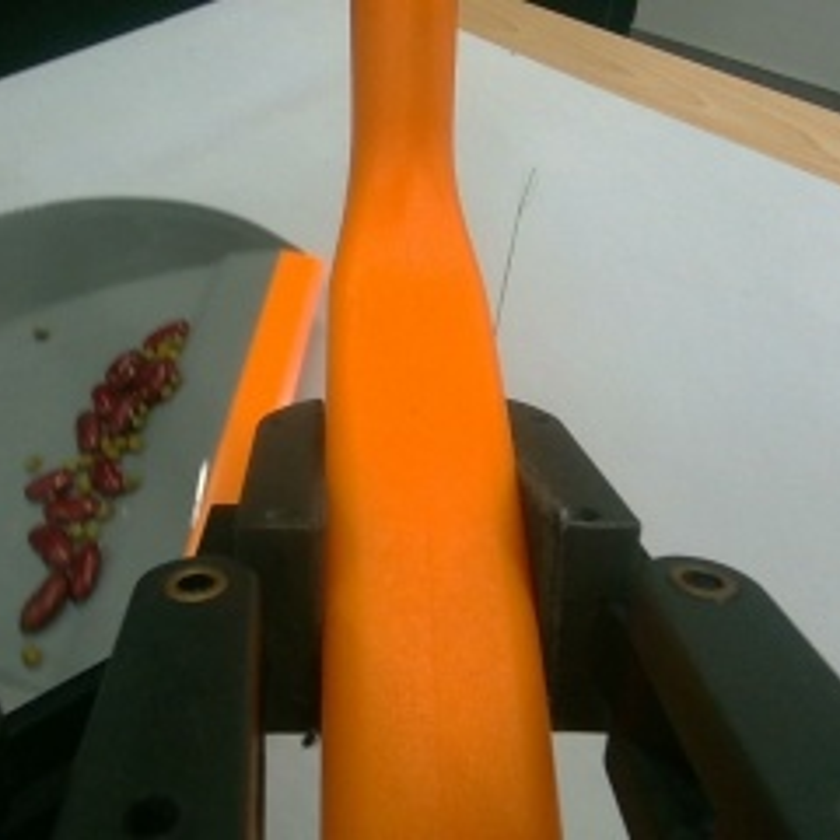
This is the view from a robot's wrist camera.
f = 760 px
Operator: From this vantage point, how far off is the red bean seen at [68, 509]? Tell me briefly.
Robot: 0.235 m from the camera.
